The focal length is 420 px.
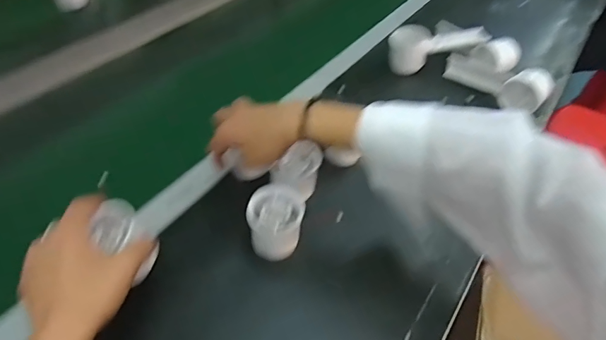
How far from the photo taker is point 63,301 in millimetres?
292

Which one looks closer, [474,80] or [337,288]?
[337,288]

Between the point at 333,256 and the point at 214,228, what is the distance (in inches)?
5.65

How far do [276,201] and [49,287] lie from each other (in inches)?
8.57

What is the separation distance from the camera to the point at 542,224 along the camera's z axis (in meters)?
0.287

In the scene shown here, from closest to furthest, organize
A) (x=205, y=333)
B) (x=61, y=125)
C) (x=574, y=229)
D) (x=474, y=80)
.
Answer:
(x=574, y=229)
(x=205, y=333)
(x=474, y=80)
(x=61, y=125)

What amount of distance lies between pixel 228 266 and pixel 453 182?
0.894 feet

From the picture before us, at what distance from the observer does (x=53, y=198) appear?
814mm

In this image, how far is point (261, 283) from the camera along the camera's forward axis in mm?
489

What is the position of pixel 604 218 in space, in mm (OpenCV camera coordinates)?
(173, 28, 240)

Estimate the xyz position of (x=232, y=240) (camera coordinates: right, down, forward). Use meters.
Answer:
(-0.082, 0.081, 0.484)

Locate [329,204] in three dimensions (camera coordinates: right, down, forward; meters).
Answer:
(0.032, 0.041, 0.502)

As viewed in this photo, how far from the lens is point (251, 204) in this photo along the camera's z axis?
0.430 m

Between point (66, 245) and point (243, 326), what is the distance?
0.228 meters

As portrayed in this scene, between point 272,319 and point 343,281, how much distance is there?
9.4cm

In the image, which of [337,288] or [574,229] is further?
[337,288]

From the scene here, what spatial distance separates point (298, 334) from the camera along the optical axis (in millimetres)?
490

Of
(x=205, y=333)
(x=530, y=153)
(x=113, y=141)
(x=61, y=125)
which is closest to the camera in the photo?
(x=530, y=153)

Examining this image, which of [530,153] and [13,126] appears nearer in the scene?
[530,153]

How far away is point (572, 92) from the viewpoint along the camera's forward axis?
188.5cm

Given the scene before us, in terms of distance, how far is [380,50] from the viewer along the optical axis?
28.21 inches

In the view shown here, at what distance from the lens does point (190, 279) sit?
17.98 inches

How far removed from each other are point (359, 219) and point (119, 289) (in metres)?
0.269
